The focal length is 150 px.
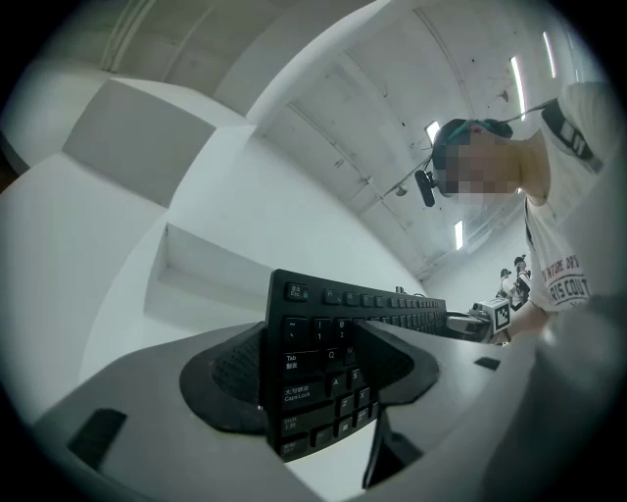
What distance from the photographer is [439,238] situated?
2935 mm

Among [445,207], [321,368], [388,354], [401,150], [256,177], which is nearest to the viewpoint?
[388,354]

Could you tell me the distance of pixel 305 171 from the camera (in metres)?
1.553

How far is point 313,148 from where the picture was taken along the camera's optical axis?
4.975 ft

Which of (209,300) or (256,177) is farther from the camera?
(256,177)

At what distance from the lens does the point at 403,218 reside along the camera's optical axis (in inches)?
92.81

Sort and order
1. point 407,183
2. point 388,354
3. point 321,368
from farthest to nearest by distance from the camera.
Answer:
point 407,183
point 321,368
point 388,354

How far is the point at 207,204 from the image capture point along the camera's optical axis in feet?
1.095

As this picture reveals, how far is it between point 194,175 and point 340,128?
1831mm

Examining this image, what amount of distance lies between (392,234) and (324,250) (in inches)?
94.82

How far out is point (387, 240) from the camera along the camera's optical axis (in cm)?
268.3

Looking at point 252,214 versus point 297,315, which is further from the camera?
point 252,214

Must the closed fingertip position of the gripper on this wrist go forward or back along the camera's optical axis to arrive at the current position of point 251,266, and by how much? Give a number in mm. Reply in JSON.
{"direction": "forward", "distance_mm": 249}

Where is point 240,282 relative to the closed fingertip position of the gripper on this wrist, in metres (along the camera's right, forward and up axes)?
(-0.228, 0.294, -0.044)

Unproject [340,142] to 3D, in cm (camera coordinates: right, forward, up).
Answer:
(31.1, 155.9, 131.1)

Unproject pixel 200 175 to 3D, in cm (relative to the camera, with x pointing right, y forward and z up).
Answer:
(-29.3, 29.9, 18.9)

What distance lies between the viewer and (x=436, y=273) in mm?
3854

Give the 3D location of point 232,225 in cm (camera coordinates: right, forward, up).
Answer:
(-22.1, 36.5, 6.7)

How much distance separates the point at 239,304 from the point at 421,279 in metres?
5.232

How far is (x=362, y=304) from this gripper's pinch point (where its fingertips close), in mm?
34

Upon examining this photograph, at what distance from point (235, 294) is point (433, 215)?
11.231ft

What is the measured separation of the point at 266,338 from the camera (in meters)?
0.085

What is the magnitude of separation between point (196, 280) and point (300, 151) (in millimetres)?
1703

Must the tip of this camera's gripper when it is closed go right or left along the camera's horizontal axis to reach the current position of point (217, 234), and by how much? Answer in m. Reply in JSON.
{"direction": "left", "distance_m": 0.239}

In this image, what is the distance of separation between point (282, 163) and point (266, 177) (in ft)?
1.732

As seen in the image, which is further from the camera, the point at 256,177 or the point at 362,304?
the point at 256,177

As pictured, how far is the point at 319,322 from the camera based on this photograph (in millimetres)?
100
